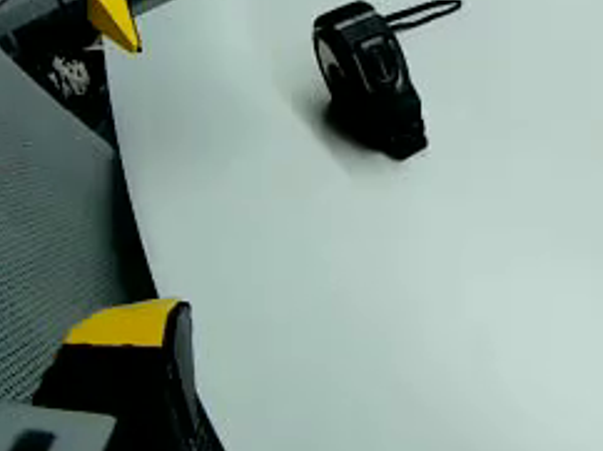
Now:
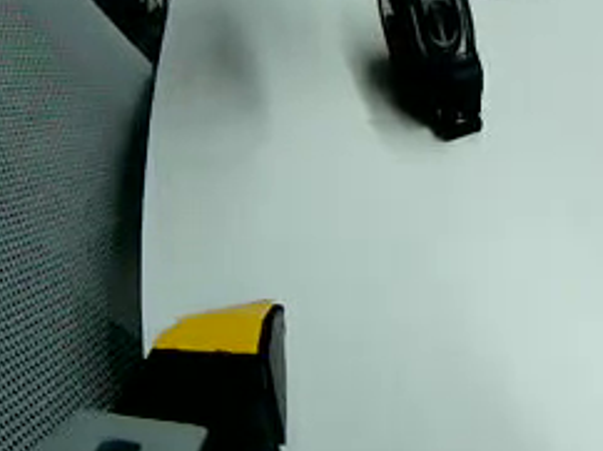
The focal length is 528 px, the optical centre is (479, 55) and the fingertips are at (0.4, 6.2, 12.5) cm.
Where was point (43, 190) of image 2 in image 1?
[55, 280]
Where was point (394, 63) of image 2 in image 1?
[336, 102]
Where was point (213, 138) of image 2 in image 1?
[194, 198]
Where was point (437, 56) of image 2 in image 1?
[381, 91]
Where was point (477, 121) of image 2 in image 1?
[423, 140]
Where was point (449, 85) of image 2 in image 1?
[394, 115]
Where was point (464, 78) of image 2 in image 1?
[406, 106]
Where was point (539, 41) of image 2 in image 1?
[458, 64]
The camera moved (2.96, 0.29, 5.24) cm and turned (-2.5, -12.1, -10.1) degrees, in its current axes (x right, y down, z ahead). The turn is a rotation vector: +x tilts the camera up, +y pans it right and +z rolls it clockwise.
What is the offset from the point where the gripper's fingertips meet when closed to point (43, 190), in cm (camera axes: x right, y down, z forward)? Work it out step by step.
Match in image 1: (55, 280)
Lens distortion: large, but it mostly cancels out here
Corrected for the turn = (55, 280) rotated by (2.5, 12.1, 10.1) degrees = (193, 169)
Shift in x = 193 − 43 = 150 px
Pixels from centre = 193 − 479 = -286 px
Depth = (focal length × move right − pixels from centre × move ahead) ÷ shift = (528 × 2.96 − (-286) × 5.24) ÷ 150 = (1562.88 − (-1498.64)) ÷ 150 = 3061.52 ÷ 150 = 20.4 cm
Right of the camera ≈ -23.3 cm
Down from the camera ≈ 7.3 cm
Offset = (right, down, depth) − fingertips = (-23.3, 7.3, 20.4) − (0.4, 6.2, 12.5) = (-23.7, 1.1, 7.9) cm
Between the fingers? no
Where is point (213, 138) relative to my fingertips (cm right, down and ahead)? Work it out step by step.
Match in image 1: (194, 198)
Lens distortion: too large to triangulate
Depth ≈ 30.3 cm
Right of the camera ≈ -16.9 cm
Down from the camera ≈ 5.3 cm
Offset = (right, down, depth) − fingertips = (-16.9, 5.3, 30.3) − (0.4, 6.2, 12.5) = (-17.3, -0.9, 17.8) cm
Between the fingers? no
